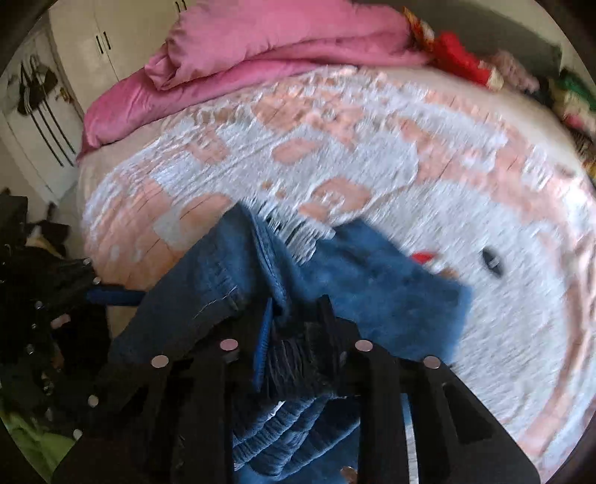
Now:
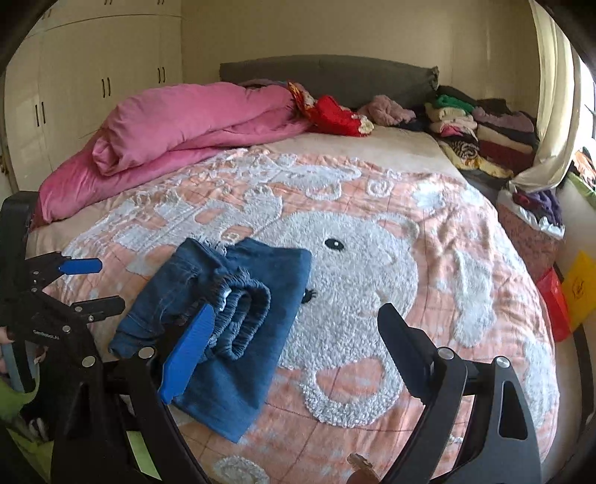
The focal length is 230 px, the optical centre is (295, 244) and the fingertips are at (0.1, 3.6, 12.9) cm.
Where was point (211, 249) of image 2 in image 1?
[277, 242]
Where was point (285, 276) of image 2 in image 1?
[423, 342]
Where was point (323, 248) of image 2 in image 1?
[479, 266]
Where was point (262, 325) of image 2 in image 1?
[347, 438]
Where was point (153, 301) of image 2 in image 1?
[156, 320]
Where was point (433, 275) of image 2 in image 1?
[573, 363]
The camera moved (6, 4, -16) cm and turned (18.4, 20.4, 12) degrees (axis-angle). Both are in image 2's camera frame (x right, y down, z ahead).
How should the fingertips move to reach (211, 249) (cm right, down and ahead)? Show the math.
In image 1: (277, 242)
Lens distortion: small
Corrected for the turn = (277, 242) rotated by (-18.4, -20.4, -12) degrees = (193, 337)
Parallax in y = 337 - 249 = 88 px
Pixels from centre = 337 - 244 = 93 px
Depth = (focal length * move down - pixels from centre * move ahead) / parallax = (230 * 4 - 93 * (-16)) / 88 = (920 - (-1488)) / 88 = 2408 / 88 = 27.4 cm
Right of the camera: about -10.5 cm
Down from the camera: about 0.6 cm
Offset = (right, down, depth) - fingertips = (-10.5, 0.6, 27.4) - (0.1, 3.6, 12.9) = (-10.6, -3.0, 14.5) cm
Between the fingers? no
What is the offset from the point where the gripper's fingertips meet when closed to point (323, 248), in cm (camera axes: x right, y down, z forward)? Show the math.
In image 1: (479, 266)
Lens distortion: too large to triangulate
Depth: about 34.5 cm
Right of the camera = (x - centre x) * depth / focal length = (323 - 295) * 34.5 / 230 = 4.2 cm
Down from the camera = (y - centre y) * depth / focal length = (248 - 244) * 34.5 / 230 = 0.6 cm
Offset = (right, down, depth) - fingertips = (4.2, 0.6, 34.5) - (0.1, 3.6, 12.9) = (4.1, -3.0, 21.6) cm
Between the fingers? no
